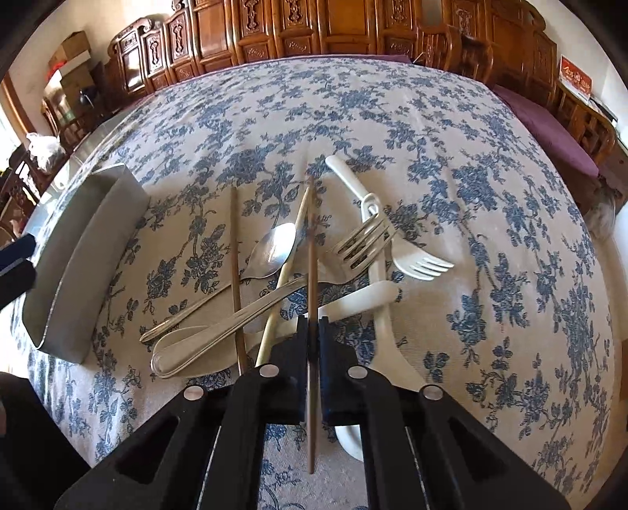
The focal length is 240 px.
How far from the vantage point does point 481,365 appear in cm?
11.5

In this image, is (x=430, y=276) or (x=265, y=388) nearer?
(x=265, y=388)

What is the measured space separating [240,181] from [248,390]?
0.634 feet

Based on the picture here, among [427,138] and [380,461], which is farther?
[427,138]

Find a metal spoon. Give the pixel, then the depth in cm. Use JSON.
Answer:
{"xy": [275, 247], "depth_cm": 15.9}

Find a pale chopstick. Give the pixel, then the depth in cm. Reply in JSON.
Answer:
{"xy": [284, 272], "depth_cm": 15.2}

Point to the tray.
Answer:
(90,251)

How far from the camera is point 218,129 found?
0.28 meters

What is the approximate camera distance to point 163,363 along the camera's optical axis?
0.12 meters

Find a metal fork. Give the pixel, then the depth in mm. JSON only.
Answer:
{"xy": [365, 239], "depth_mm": 162}

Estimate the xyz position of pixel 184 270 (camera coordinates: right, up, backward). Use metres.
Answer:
(-0.101, -0.004, -0.172)

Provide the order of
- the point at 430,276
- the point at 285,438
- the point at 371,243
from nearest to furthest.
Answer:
the point at 285,438
the point at 430,276
the point at 371,243

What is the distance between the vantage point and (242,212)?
7.55 inches

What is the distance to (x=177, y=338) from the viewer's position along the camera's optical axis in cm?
13.0

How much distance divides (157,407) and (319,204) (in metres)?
0.20

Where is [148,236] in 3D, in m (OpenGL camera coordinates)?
(-0.160, 0.027, -0.195)

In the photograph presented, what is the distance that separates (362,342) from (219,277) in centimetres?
10.7

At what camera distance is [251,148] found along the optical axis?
0.24 meters

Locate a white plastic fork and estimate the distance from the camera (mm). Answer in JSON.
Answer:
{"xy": [420, 265], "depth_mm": 147}

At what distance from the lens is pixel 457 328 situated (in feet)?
0.43

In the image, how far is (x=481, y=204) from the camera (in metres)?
0.17

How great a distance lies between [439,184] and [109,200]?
30.5 centimetres
